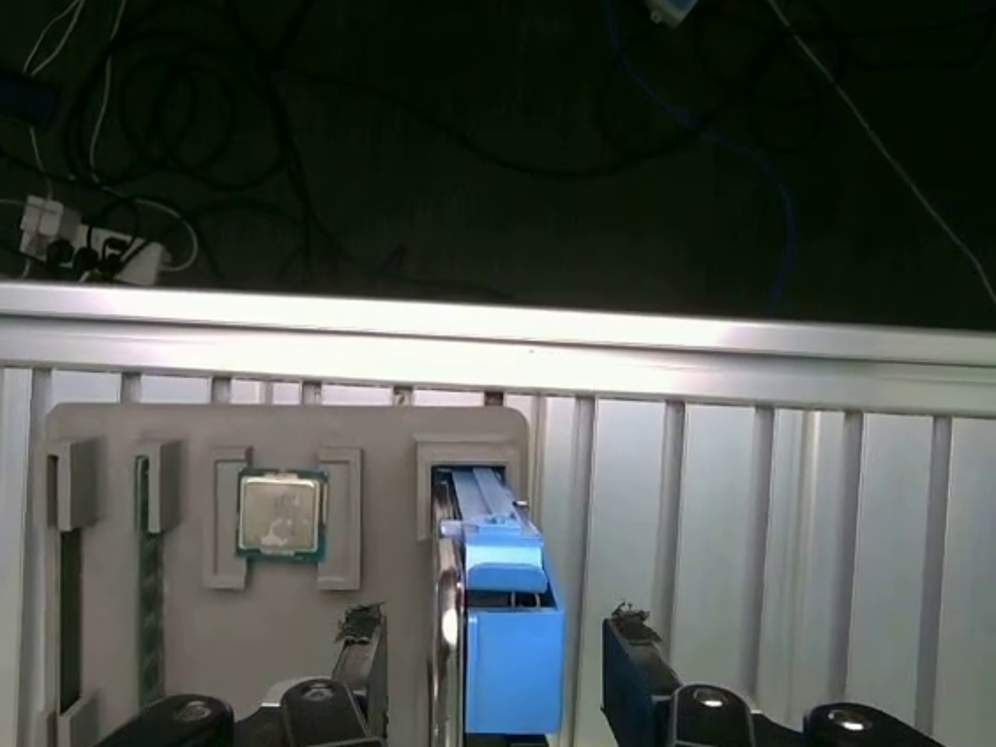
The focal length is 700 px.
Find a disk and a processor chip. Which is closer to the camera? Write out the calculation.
Disk: at (505, 641), depth ~ 14.4 cm
Processor chip: at (281, 513), depth ~ 28.1 cm
Compare the depths: 14.4 < 28.1
Answer: disk
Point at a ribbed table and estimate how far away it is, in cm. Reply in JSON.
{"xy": [784, 518], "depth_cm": 30.2}
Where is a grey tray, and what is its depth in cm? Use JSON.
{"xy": [193, 430], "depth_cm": 29.2}
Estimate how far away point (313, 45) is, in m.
1.114
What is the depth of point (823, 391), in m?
0.300
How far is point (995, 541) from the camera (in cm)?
30.2
